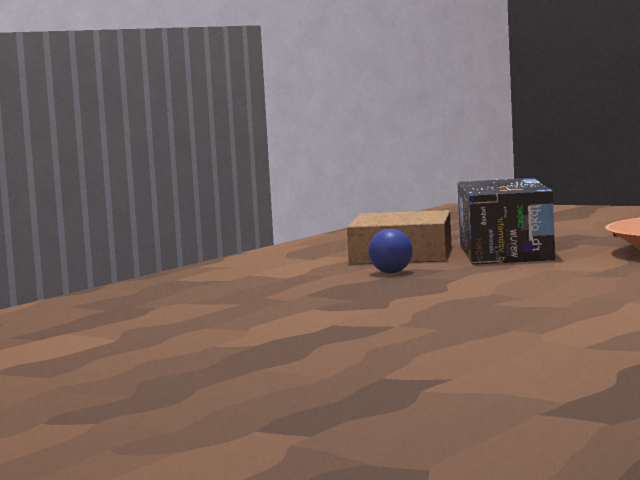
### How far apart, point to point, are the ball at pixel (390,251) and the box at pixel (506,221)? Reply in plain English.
That's roughly 0.4 ft.

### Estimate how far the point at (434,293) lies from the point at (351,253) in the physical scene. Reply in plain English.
Somewhere around 0.6 ft.

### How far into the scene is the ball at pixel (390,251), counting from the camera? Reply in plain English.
4.2 ft from the camera.

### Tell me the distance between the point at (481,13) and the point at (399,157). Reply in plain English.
I get 1.8 ft.

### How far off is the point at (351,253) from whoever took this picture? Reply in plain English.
4.5 ft, roughly.

